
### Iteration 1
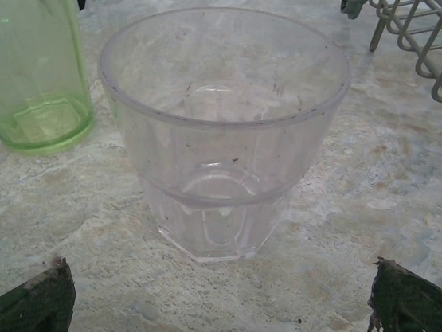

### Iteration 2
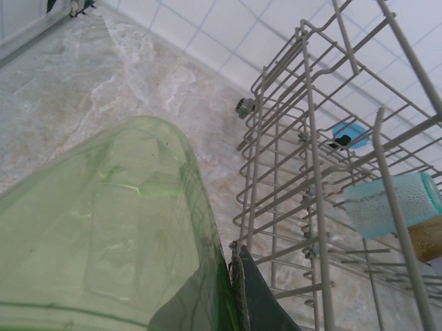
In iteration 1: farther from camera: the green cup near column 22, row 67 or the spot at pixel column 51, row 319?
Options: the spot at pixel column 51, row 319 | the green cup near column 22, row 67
the green cup near column 22, row 67
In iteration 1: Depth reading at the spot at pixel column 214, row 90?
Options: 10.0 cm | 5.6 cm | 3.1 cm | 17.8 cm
17.8 cm
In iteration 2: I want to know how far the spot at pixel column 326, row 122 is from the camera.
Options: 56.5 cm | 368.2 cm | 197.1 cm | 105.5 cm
56.5 cm
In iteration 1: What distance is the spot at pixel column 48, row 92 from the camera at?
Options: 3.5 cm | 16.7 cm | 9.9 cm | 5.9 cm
16.7 cm
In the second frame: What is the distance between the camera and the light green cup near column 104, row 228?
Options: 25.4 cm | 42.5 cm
25.4 cm
